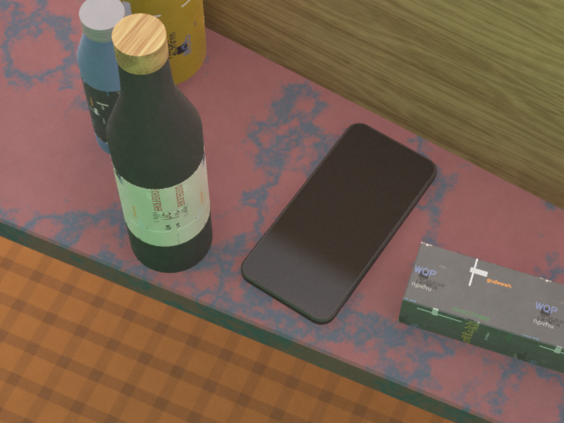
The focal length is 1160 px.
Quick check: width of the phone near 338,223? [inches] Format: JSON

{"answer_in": 3.1}

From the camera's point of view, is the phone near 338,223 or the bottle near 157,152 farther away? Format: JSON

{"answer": "phone"}

